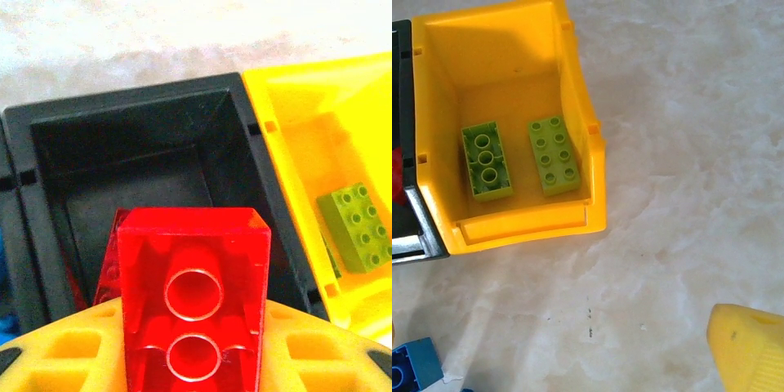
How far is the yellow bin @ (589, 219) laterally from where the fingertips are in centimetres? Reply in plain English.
To line the gripper up with the yellow bin @ (589, 219), it needs to move 2.9 cm to the right.
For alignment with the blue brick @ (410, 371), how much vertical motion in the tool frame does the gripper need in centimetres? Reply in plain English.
According to the wrist camera, the blue brick @ (410, 371) sits relative to the claw's center line at 12.5 cm down.
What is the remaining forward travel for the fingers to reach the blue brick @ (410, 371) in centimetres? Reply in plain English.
The along-axis distance from the fingertips to the blue brick @ (410, 371) works out to 7.4 cm.
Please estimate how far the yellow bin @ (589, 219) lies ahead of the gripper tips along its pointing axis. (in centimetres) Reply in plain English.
The remaining forward travel before the fingers are even with the yellow bin @ (589, 219) is 13.5 cm.
